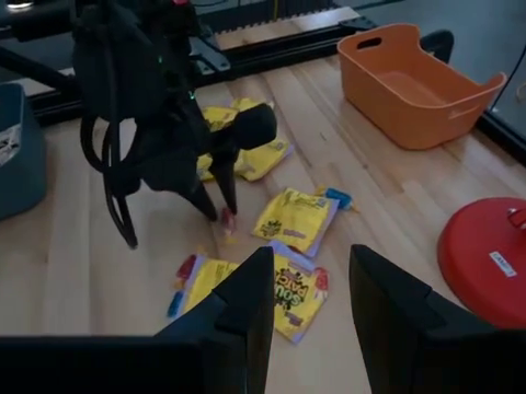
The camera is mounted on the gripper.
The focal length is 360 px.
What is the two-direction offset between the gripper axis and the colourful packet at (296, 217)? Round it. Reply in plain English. It's 2 cm right and 10 cm down.
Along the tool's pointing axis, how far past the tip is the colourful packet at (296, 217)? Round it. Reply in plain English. Still 27 cm.
